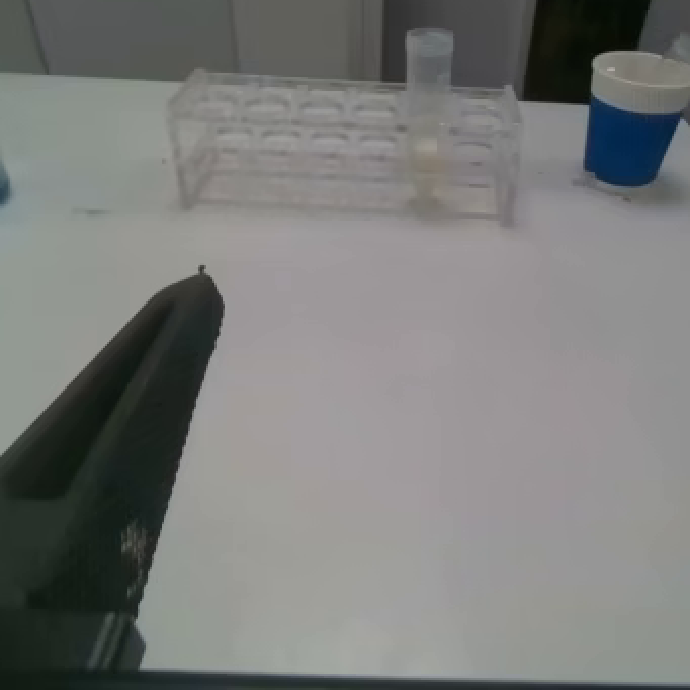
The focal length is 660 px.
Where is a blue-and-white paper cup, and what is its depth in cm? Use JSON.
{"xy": [644, 81], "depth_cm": 49.9}
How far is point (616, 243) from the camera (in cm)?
46.1
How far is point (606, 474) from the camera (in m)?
0.310
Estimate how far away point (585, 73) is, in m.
2.573
